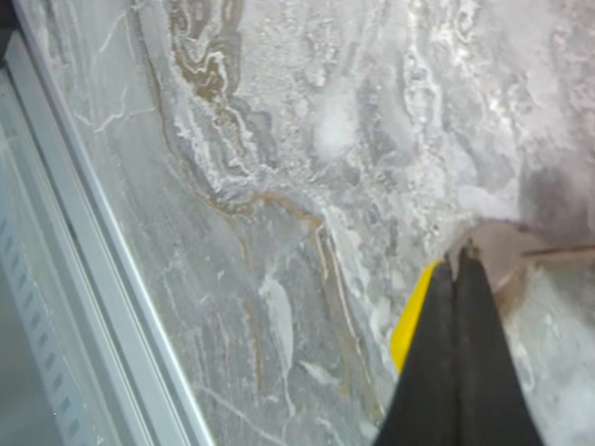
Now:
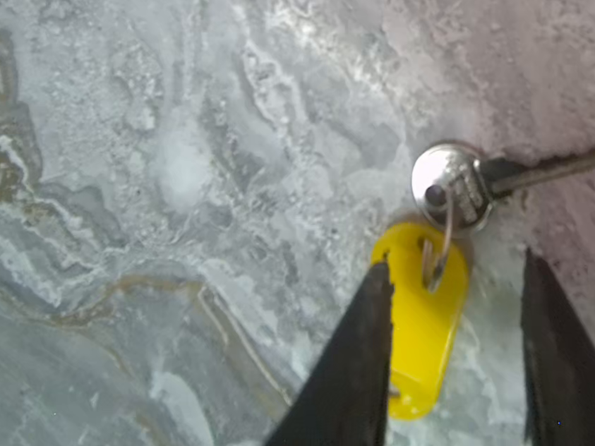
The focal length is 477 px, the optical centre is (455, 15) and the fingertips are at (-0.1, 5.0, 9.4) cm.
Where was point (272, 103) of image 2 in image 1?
[417, 102]
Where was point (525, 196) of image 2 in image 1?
out of view
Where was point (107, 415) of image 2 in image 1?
[225, 291]
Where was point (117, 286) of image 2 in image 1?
[261, 196]
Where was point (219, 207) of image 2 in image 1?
[352, 168]
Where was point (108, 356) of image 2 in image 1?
[239, 246]
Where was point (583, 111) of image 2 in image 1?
out of view
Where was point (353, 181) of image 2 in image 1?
[463, 193]
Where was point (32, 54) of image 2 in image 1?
[256, 0]
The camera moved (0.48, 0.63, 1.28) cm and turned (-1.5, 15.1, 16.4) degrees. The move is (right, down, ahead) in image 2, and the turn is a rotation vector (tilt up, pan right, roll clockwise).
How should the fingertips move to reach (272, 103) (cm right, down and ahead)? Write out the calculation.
In image 1: (417, 102)
Lens distortion: small
Without the rotation = (417, 102) rotated by (1.5, -15.1, -16.4) degrees = (313, 119)
Shift in x = 313 - 272 = 41 px
Pixels from centre = 313 - 455 = -142 px
Depth = (focal length * move right - pixels from centre * move ahead) / shift = (477 * 0.48 - (-142) * 1.28) / 41 = (228.96 - (-181.76)) / 41 = 410.72 / 41 = 10.0 cm
Right of the camera = (x - centre x) * depth / focal length = (272 - 455) * 10.0 / 477 = -3.8 cm
Down from the camera = (y - centre y) * depth / focal length = (103 - 15) * 10.0 / 477 = 1.8 cm
From the fingertips = (right, down, depth) - fingertips = (-3.8, 1.8, 10.0) - (-0.1, 5.0, 9.4) = (-3.7, -3.2, 0.6) cm
Between the fingers? no
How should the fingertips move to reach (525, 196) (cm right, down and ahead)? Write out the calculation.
In image 1: out of view, so can't triangulate
Depth ~ 9.7 cm
Right of the camera ~ 1.4 cm
Down from the camera ~ 3.4 cm
From the fingertips = (right, down, depth) - fingertips = (1.4, 3.4, 9.7) - (-0.1, 5.0, 9.4) = (1.5, -1.6, 0.3) cm
Between the fingers? maybe
